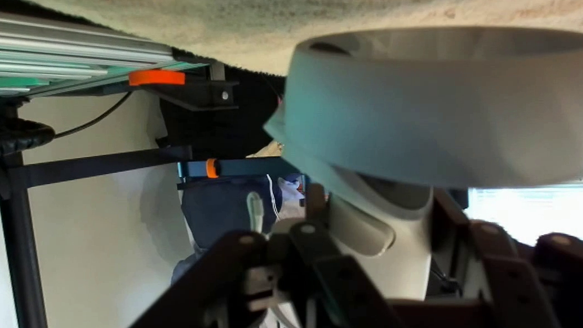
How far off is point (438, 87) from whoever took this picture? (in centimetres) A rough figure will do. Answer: 10
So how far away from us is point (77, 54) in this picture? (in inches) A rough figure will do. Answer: 9
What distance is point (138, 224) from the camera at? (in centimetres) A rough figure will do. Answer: 137
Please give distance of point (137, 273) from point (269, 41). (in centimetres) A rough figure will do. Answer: 132
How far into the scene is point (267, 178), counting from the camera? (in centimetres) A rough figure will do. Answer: 110
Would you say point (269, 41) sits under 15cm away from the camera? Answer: no
